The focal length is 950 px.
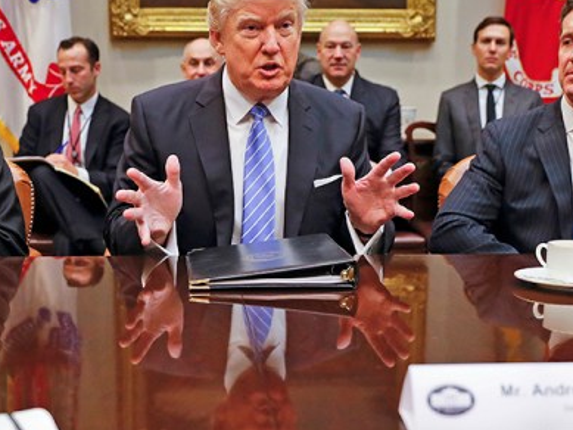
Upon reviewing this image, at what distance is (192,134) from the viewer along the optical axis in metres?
2.67

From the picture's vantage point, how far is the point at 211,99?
2725 millimetres

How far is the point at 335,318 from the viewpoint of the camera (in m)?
1.59

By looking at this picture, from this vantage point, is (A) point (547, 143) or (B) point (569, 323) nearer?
(B) point (569, 323)

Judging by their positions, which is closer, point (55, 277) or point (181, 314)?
point (181, 314)

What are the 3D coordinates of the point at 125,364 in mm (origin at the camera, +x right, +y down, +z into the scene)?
(-226, 210, 1325)

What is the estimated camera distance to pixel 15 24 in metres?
5.76

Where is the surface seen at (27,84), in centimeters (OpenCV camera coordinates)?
(-161, -81, 583)

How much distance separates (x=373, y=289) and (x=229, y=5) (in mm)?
1198

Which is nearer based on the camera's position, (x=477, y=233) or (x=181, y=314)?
(x=181, y=314)

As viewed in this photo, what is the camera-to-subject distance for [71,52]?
18.7ft

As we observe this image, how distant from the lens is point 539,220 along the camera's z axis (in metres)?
2.71

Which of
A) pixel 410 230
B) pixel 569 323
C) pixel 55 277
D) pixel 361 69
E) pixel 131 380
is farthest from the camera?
pixel 361 69

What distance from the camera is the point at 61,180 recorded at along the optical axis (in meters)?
4.69

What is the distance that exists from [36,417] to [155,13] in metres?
5.38

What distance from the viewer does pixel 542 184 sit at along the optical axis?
8.92 ft

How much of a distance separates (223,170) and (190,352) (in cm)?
128

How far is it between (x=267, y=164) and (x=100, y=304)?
102 cm

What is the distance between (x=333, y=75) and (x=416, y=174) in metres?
0.80

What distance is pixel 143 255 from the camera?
2.39 m

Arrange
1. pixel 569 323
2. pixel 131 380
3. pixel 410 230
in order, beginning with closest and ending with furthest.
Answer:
pixel 131 380 → pixel 569 323 → pixel 410 230

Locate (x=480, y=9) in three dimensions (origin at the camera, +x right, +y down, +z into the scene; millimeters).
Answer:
(1320, -1397, 6494)

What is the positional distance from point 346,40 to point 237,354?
4.70 m
